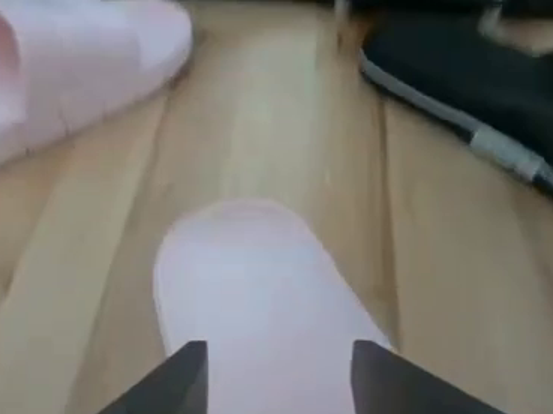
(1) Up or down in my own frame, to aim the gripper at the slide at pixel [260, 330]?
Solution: down
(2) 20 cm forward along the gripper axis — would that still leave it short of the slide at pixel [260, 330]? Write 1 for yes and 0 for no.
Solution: 0
